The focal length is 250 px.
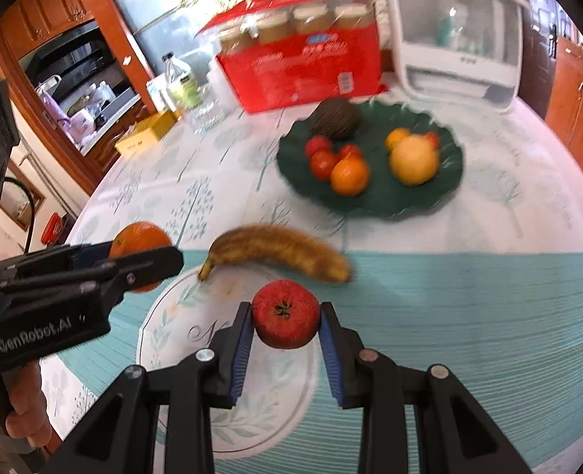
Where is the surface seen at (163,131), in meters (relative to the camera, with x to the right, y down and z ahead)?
(-0.342, -0.288, 0.543)

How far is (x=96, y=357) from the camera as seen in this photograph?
22.1 centimetres

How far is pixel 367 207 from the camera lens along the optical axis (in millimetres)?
231

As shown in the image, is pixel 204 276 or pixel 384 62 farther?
pixel 384 62

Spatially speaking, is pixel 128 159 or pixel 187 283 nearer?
pixel 187 283

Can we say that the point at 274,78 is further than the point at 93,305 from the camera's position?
Yes

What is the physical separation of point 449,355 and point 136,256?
0.749 ft

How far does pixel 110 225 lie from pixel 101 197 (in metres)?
0.18

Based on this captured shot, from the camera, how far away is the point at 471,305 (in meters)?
0.17

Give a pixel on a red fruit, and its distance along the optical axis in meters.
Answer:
(285, 314), 0.106 meters

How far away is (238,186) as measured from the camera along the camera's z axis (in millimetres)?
324

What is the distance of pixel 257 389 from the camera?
17.4 centimetres

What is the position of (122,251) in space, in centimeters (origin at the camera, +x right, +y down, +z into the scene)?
(-9.7, 0.8, 11.4)

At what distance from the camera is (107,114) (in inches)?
44.10

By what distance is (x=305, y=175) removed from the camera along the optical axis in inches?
11.03

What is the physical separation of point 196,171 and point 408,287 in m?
0.35

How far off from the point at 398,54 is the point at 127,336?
0.60 metres

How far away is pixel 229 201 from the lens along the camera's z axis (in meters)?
0.31
